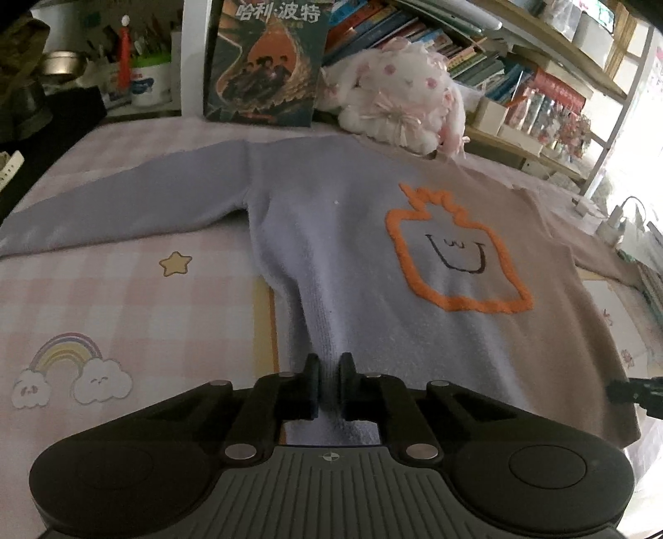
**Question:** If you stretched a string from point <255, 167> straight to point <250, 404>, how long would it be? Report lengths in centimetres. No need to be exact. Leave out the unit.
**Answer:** 26

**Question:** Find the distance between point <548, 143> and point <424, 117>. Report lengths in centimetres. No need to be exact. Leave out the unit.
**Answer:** 43

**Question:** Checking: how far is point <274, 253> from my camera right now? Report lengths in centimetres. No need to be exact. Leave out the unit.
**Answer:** 21

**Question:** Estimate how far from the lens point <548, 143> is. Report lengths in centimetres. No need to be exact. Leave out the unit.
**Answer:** 55

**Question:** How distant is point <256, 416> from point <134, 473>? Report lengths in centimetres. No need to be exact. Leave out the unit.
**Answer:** 4

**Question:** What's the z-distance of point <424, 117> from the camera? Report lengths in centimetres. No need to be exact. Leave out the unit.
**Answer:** 39

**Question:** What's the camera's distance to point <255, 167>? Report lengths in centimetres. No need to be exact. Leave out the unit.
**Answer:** 29

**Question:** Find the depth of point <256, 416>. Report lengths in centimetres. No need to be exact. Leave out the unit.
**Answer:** 7

